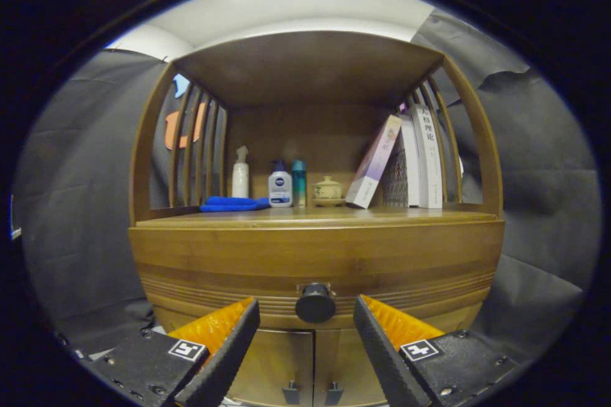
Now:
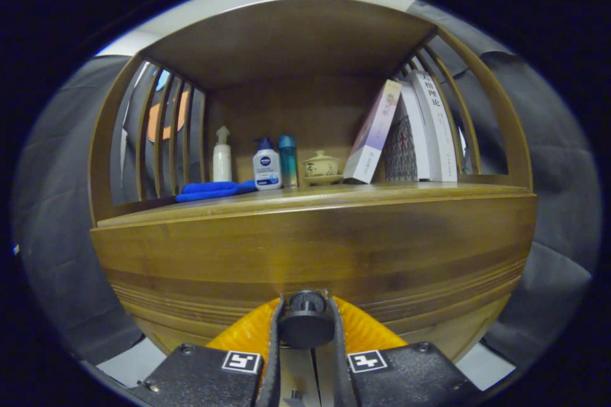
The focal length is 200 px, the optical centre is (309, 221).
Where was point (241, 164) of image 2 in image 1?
[256, 182]
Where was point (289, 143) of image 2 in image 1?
[301, 167]
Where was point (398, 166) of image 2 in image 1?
[393, 193]
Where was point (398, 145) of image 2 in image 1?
[394, 174]
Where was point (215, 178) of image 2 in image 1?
[234, 192]
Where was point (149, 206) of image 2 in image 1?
[179, 213]
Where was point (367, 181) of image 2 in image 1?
[365, 207]
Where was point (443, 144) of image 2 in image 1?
[432, 176]
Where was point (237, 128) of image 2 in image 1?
[254, 147]
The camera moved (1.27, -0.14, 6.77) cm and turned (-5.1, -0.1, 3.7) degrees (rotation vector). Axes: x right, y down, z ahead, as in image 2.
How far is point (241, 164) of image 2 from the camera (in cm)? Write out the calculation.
Match in image 1: (256, 182)
Lens distortion: too large to triangulate
Depth by eye: about 46.0 cm
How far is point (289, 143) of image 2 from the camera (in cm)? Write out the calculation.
Match in image 1: (301, 167)
Lens distortion: too large to triangulate
Depth by eye: about 41.7 cm
